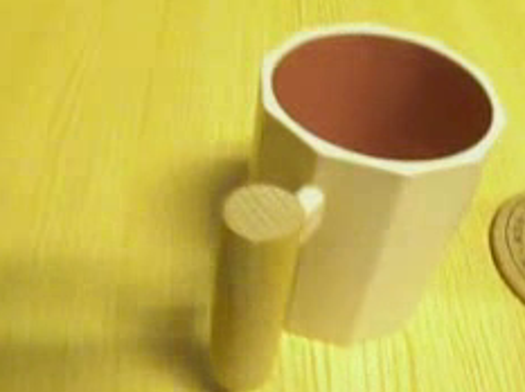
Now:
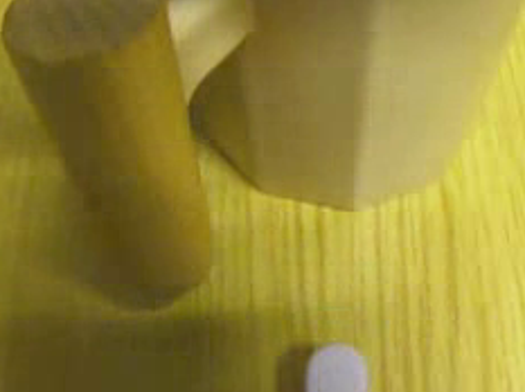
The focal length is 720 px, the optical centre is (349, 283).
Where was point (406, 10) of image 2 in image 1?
[409, 223]
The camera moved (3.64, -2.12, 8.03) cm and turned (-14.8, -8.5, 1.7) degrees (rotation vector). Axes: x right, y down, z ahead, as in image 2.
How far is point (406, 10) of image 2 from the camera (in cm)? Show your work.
Match in image 1: (409, 223)
Lens distortion: too large to triangulate
Depth by eye ≈ 11.2 cm
